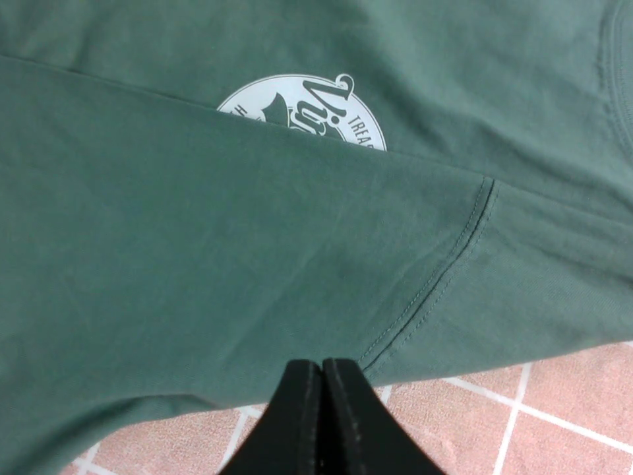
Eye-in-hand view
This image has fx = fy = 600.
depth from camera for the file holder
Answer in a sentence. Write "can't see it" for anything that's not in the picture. can't see it
Has the white logo got more than 5 inches of space between it and the camera? Write "can't see it" for anything that's not in the picture. yes
Camera distance of pixel <10, 34>? Answer in a sentence. Looking through the camera, pixel <10, 34> is about 11.2 inches away.
